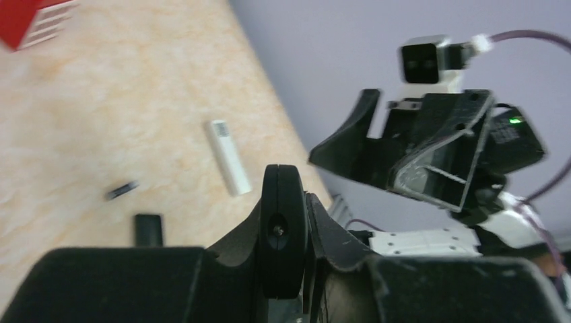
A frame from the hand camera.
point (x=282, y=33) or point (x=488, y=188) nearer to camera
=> point (x=488, y=188)
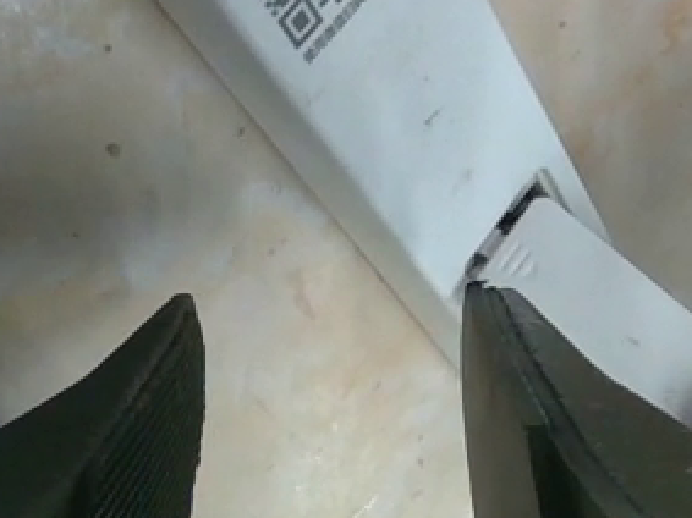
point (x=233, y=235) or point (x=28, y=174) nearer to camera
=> point (x=28, y=174)
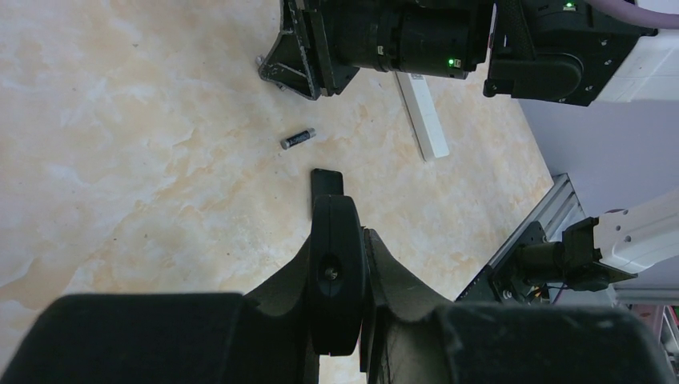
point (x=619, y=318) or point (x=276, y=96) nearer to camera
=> point (x=619, y=318)
